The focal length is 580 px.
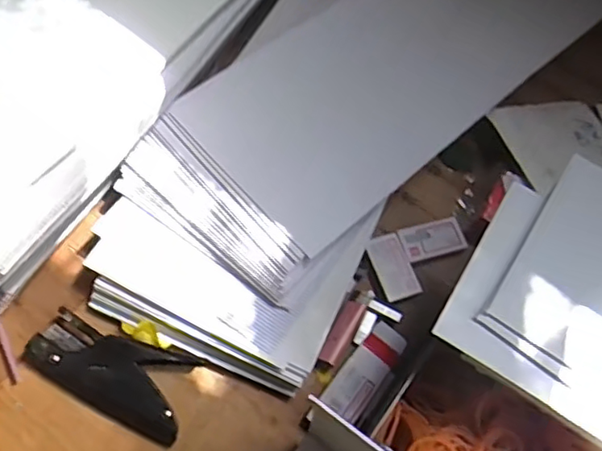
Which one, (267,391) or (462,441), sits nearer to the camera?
(462,441)

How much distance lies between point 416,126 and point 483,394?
0.29m

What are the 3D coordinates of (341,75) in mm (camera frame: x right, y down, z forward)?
(45, -167, 647)

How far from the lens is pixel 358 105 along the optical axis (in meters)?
0.63

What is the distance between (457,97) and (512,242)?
0.24m

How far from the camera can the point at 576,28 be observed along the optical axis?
69.5 cm

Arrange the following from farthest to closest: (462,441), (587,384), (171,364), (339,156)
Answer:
(339,156), (171,364), (462,441), (587,384)

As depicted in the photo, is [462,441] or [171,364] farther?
[171,364]

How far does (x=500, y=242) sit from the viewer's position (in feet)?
1.49

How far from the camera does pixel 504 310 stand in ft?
1.40

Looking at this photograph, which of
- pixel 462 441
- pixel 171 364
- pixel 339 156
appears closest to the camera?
pixel 462 441

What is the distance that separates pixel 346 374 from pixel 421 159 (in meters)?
0.23

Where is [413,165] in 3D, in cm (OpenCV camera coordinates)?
(11.5, -6.1, 59.4)

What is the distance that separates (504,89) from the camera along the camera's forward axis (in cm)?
64.2

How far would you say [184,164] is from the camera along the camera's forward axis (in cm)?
56.6

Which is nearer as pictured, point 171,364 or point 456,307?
point 456,307

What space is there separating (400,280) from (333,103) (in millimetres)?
206

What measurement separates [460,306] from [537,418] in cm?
13.1

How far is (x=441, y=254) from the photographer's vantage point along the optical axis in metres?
0.60

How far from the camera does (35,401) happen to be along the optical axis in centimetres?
51.3

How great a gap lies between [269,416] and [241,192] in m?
0.21

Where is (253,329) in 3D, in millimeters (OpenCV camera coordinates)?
(-43, 94, 524)

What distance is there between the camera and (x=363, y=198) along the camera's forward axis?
57.4 centimetres
